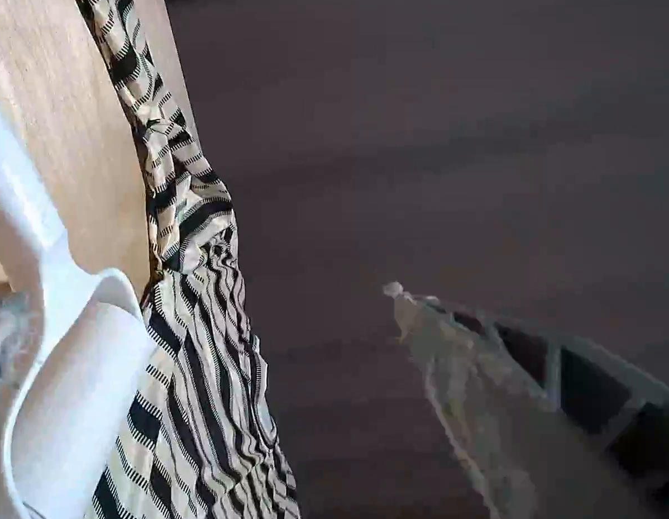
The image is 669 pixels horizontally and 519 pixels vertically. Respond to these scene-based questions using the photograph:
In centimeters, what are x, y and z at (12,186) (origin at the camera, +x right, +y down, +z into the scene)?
(-9.6, -1.9, 14.8)

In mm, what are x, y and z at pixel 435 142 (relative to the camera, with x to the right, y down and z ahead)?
(220, -239, 1163)

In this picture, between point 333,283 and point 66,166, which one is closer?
point 66,166

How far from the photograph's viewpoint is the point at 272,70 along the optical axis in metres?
1.065

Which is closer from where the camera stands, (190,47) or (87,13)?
(87,13)

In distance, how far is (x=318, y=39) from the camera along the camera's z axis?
104.0cm

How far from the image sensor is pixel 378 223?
1.250 metres

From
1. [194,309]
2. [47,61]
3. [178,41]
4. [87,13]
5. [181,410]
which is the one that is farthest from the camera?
[178,41]

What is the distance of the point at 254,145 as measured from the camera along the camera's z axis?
114.6 cm

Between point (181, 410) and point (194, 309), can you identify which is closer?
point (181, 410)

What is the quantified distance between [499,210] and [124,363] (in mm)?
1132

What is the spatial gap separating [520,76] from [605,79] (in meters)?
0.183

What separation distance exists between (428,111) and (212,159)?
0.470 meters

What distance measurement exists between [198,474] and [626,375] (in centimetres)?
37.1

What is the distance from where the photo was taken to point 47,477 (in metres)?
0.160

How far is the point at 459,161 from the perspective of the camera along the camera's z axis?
3.898ft

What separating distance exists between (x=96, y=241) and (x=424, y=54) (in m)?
0.936

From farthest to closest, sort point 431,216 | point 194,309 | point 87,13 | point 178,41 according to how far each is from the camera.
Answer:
point 431,216 > point 178,41 > point 194,309 > point 87,13

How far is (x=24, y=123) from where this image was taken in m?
0.221

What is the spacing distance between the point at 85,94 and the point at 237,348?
341 millimetres

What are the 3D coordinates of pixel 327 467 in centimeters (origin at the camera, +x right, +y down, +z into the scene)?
(-1.2, 57.1, 156.9)

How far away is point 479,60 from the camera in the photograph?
108.4 cm

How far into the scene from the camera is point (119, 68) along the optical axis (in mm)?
322
